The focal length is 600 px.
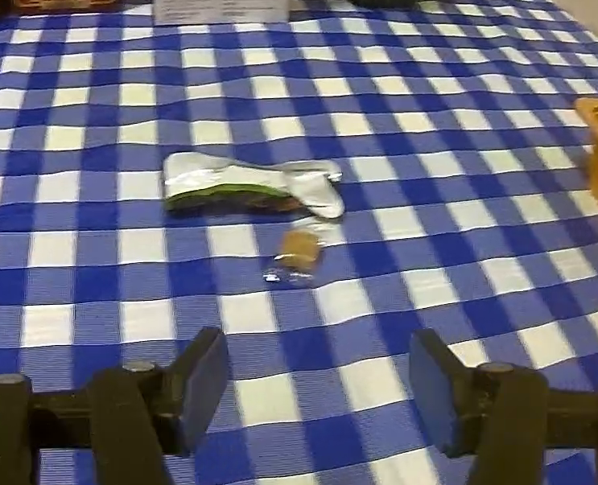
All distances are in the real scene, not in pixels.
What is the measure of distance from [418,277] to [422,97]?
210mm

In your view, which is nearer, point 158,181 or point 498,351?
point 498,351

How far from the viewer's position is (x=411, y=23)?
1.977 feet

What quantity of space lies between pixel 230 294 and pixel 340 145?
0.532 ft

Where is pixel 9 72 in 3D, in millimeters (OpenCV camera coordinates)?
(-250, -141, 458)

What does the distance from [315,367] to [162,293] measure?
0.094 meters

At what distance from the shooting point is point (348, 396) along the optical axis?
0.974 ft

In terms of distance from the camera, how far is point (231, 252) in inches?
14.04

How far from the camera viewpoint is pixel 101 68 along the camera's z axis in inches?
18.85

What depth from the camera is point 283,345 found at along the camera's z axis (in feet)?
1.034

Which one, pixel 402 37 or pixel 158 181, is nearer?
pixel 158 181

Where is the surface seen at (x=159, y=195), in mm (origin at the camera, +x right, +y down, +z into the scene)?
(-91, -30, 383)

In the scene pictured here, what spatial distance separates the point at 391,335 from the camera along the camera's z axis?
32.4 cm

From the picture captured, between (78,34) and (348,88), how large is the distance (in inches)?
10.25

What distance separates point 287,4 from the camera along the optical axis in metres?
0.556

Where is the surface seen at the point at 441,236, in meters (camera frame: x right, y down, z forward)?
(0.092, -0.004, 0.383)

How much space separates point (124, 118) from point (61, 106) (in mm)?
55

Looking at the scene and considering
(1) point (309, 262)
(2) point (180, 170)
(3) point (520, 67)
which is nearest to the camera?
(1) point (309, 262)

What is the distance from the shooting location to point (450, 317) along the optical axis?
0.336 m

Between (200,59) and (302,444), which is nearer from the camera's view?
(302,444)

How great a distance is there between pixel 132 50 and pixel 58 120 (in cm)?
11.9

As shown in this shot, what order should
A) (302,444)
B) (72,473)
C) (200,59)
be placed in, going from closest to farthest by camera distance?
(72,473), (302,444), (200,59)

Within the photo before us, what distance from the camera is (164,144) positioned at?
0.420 meters
